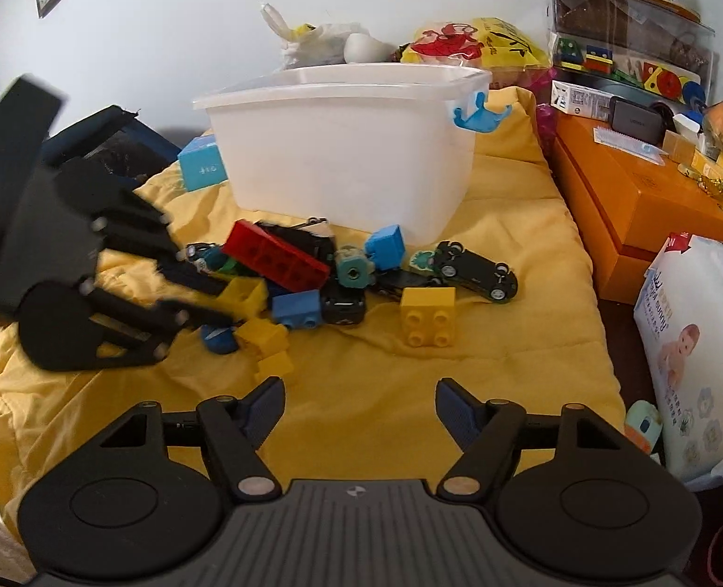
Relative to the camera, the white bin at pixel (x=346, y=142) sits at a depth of 25 cm.
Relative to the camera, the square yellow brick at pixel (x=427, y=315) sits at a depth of 20 cm.
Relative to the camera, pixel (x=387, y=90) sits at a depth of 20 cm.
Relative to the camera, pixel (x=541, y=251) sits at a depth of 26 cm.
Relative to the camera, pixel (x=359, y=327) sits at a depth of 22 cm.
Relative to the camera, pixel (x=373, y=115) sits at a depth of 22 cm.
